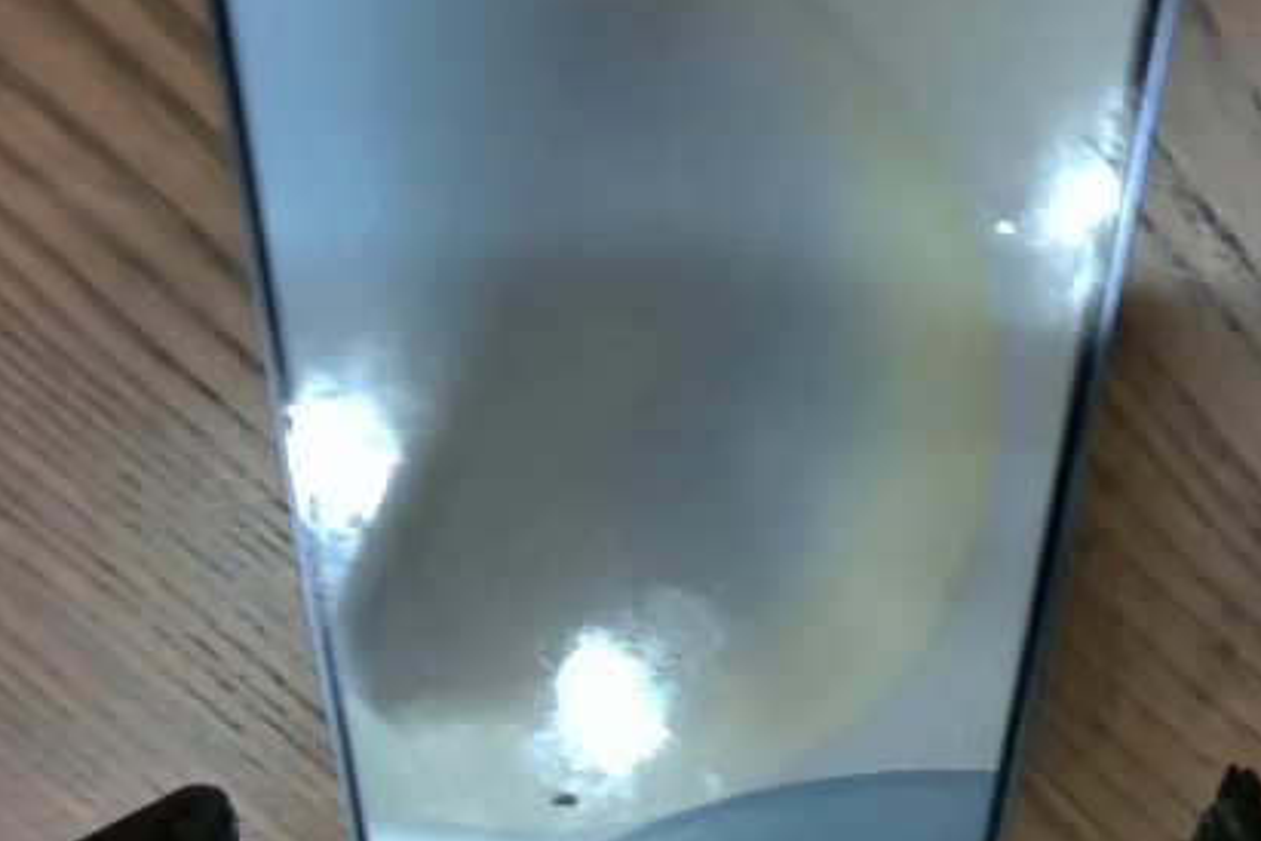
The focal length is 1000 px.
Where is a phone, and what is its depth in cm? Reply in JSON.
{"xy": [691, 188], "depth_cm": 8.2}
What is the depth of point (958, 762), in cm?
10.4
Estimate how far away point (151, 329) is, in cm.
10.1
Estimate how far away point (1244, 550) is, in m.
0.102
